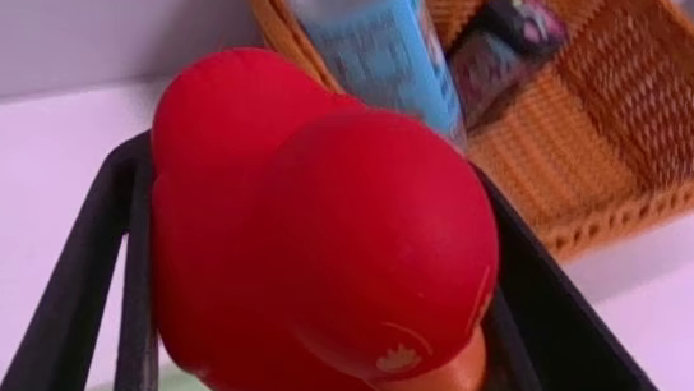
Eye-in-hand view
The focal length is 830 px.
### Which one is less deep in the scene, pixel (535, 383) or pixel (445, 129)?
pixel (535, 383)

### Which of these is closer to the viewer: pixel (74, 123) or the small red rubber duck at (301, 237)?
the small red rubber duck at (301, 237)

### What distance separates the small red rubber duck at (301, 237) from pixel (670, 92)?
51.2 centimeters

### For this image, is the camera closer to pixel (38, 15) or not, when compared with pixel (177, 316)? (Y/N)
N

